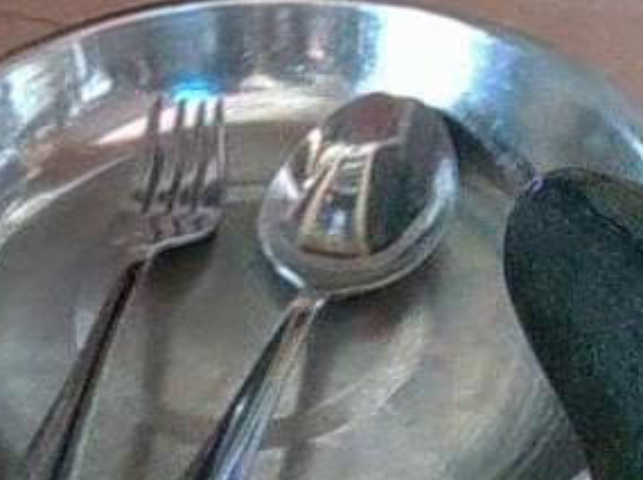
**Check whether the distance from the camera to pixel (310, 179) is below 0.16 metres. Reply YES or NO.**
NO

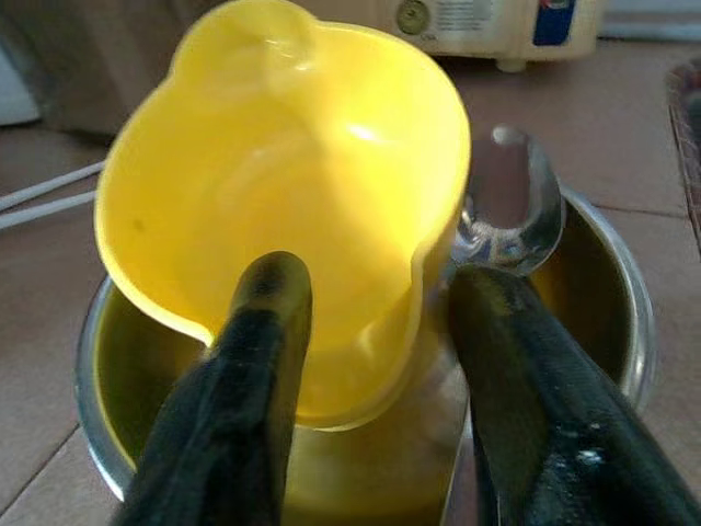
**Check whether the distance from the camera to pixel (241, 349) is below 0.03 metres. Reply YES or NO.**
NO

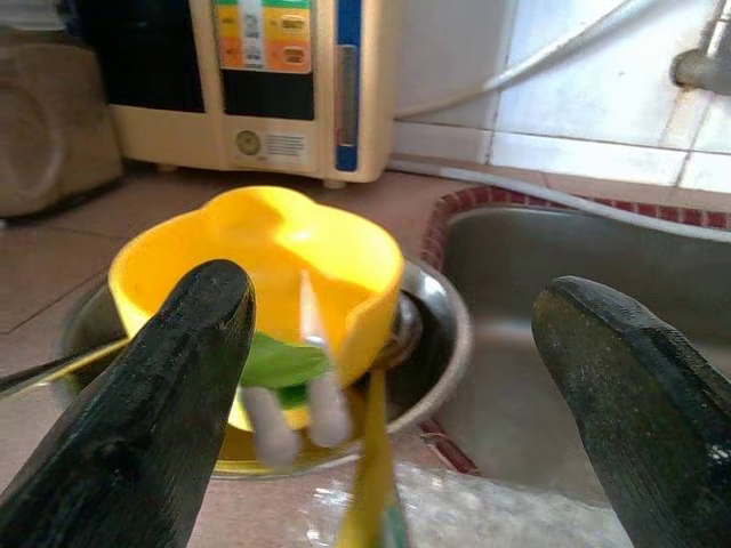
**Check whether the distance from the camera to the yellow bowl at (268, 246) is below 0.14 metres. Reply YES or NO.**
NO

